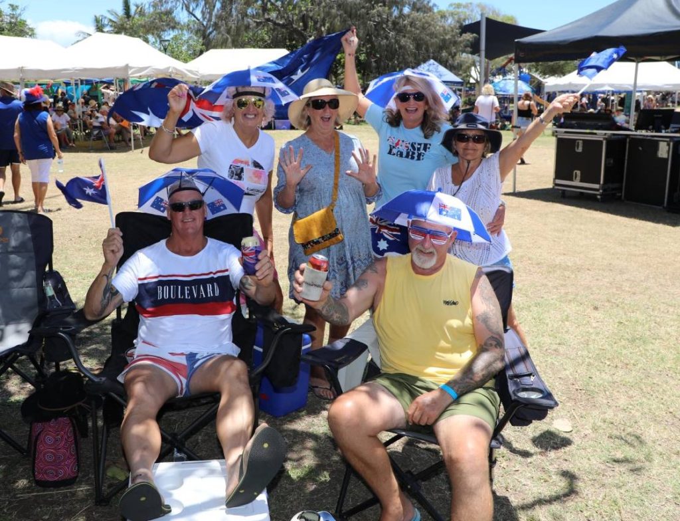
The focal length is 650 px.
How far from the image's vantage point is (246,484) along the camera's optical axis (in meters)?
2.30

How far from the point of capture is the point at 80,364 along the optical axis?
271 centimetres

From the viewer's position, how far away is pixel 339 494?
288 centimetres

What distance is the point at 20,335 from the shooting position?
344cm

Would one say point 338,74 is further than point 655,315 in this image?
Yes

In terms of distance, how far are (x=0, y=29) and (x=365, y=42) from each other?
29023 millimetres

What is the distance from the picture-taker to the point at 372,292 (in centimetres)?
290

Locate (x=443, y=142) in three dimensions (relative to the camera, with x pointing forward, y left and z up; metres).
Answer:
(3.44, -0.55, 0.62)

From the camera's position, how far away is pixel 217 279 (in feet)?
10.4

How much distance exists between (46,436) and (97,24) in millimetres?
77461

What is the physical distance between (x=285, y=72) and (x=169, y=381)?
2385mm

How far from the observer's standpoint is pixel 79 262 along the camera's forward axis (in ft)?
21.1

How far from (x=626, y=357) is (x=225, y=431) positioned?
2.85 metres

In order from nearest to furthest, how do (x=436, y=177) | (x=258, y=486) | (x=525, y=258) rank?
(x=258, y=486)
(x=436, y=177)
(x=525, y=258)

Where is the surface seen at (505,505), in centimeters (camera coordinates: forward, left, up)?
(279, -71, -105)

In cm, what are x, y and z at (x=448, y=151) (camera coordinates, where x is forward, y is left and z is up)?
(355, -59, 60)

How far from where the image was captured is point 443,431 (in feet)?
8.02

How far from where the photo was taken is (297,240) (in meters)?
3.22

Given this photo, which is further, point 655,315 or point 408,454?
point 655,315

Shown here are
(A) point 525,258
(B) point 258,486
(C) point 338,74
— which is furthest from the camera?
(C) point 338,74

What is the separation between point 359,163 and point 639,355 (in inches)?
93.7

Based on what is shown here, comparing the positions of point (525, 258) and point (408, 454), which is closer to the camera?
point (408, 454)

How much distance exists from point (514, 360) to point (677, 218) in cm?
727
